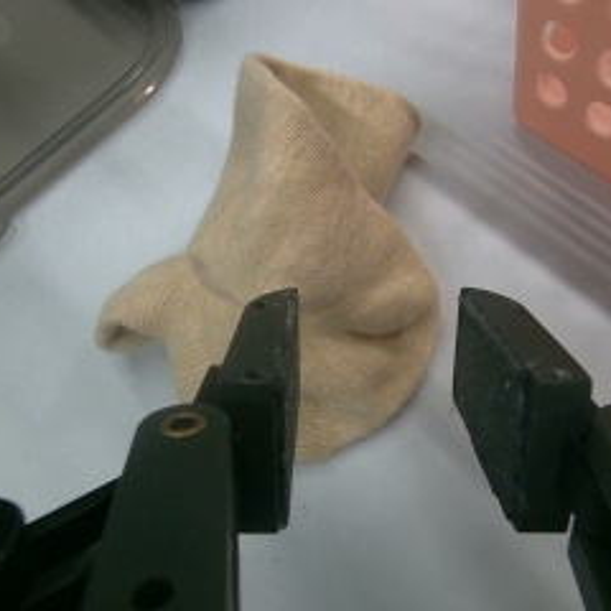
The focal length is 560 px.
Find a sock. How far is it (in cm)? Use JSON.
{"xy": [306, 278], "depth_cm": 11.6}
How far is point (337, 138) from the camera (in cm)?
14.3
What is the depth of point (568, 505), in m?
0.07
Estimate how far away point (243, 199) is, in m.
0.12
